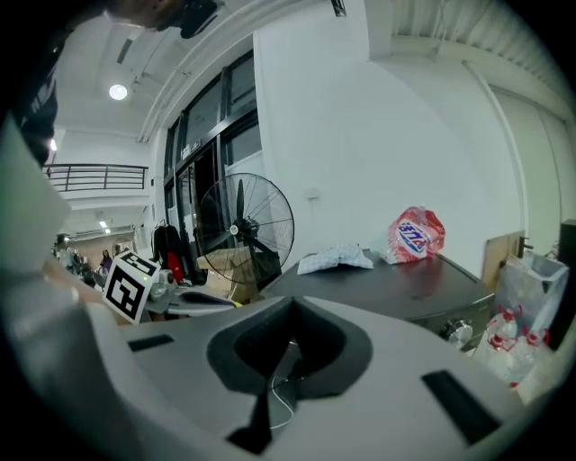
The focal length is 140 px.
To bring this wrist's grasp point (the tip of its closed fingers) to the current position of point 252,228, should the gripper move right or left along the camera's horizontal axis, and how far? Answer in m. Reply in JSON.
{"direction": "left", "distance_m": 0.287}

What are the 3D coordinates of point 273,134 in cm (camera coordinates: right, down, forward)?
(-18.0, -84.8, 107.2)

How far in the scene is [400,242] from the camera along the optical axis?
39.0 centimetres

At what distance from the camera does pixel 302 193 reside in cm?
103.1

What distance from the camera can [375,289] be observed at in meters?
0.29

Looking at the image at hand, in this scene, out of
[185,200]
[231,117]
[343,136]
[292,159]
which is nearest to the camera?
[343,136]

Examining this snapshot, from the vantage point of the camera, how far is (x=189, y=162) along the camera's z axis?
2.13 meters

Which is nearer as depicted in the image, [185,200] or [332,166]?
[332,166]

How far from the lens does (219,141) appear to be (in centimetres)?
170.6

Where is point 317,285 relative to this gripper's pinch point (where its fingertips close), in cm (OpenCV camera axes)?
(7.8, 11.5, 27.5)

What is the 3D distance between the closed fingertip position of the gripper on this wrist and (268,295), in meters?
0.30

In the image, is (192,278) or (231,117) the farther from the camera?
(192,278)

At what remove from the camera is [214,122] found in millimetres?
1921

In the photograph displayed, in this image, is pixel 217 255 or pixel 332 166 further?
pixel 217 255

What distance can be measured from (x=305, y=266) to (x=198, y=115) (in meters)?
3.93

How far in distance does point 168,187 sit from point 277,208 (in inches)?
144.60

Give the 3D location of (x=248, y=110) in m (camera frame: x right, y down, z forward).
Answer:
(-0.591, -1.584, 1.425)

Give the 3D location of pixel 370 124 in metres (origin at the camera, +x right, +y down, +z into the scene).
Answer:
(0.554, -0.749, 0.755)

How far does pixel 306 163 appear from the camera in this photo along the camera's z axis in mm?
990

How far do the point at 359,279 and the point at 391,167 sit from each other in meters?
0.82

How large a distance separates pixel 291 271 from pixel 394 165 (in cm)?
93.7

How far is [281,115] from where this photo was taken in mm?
1015

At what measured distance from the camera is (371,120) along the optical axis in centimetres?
74.6

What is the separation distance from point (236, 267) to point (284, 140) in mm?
1259

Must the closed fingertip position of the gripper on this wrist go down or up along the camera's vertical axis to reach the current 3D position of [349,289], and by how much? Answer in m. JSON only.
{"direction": "down", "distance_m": 0.106}

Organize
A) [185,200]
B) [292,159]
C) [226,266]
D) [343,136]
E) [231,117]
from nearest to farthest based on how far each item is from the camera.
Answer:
[343,136] < [292,159] < [226,266] < [231,117] < [185,200]

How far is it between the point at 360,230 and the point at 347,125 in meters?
0.78
